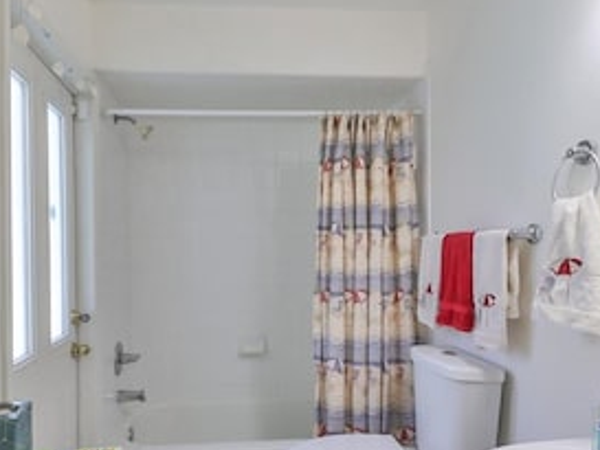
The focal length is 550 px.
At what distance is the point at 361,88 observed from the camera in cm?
278

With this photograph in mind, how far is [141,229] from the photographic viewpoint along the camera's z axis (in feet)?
10.8

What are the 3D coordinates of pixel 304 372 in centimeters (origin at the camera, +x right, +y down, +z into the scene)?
(3, 91, 337)

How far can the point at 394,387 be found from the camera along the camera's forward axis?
2.51 m

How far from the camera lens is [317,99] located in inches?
117

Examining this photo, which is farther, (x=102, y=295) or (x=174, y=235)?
(x=174, y=235)

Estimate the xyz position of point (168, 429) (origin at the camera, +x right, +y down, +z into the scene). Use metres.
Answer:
(-0.77, 1.20, 3.21)

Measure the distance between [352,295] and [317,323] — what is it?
0.71ft

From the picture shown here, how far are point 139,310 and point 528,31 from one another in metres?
2.56

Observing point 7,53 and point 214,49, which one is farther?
point 214,49

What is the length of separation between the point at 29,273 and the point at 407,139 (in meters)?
1.69

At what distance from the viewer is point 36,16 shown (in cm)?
164

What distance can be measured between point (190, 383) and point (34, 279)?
1.66 m

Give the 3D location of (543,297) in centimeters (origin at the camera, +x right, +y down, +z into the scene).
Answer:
(66, 20, 146)

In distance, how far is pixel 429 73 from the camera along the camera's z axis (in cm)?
255

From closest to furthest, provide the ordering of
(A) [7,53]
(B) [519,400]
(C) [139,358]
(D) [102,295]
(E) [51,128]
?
1. (A) [7,53]
2. (B) [519,400]
3. (E) [51,128]
4. (D) [102,295]
5. (C) [139,358]

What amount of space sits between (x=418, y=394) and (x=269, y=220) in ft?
5.26

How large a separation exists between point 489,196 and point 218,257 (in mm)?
1849

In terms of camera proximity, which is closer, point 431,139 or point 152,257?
point 431,139

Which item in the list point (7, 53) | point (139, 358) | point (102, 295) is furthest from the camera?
point (139, 358)

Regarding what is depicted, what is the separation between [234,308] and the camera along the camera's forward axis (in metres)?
3.35

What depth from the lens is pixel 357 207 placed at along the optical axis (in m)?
2.56

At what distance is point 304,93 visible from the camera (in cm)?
285
